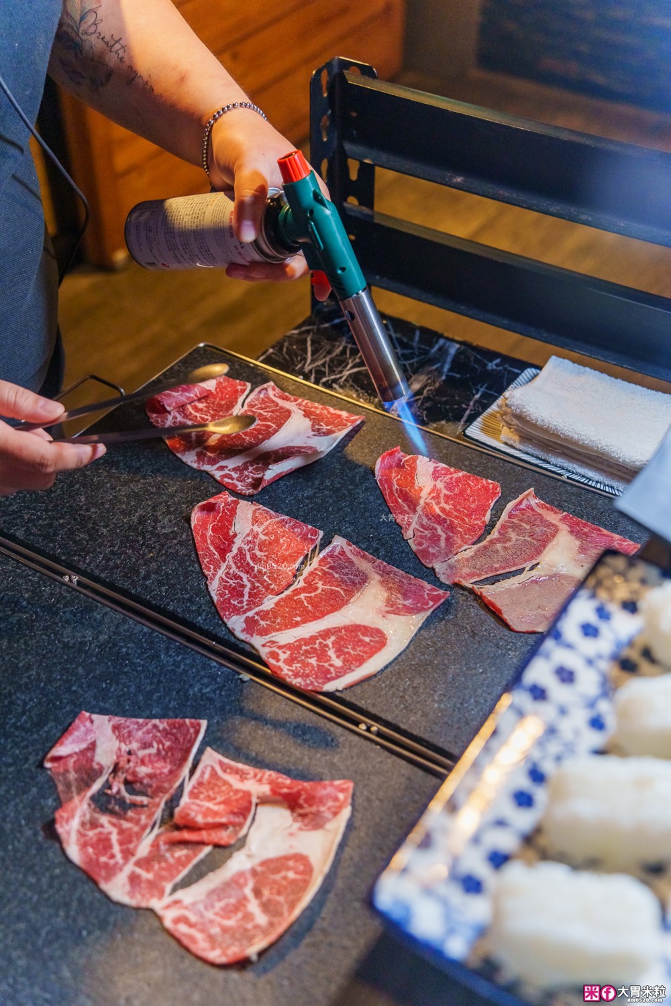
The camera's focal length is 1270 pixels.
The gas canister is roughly 5.6 centimeters across.
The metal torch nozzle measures 2.4 centimeters across.
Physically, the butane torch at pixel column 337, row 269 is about 20.0 centimeters in length.
